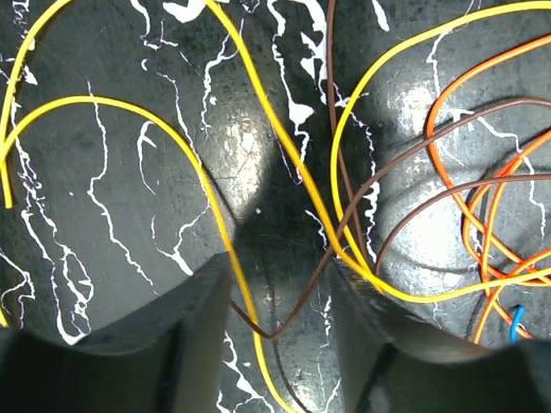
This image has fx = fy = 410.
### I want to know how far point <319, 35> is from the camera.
13.3 centimeters

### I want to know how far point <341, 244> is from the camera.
15.3 centimeters

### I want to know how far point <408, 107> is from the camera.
13.5 centimeters

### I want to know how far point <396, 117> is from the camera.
13.7 centimeters

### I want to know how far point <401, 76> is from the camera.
13.3 centimeters

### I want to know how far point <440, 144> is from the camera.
13.7 centimeters

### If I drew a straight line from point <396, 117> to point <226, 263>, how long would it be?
7.4 centimeters

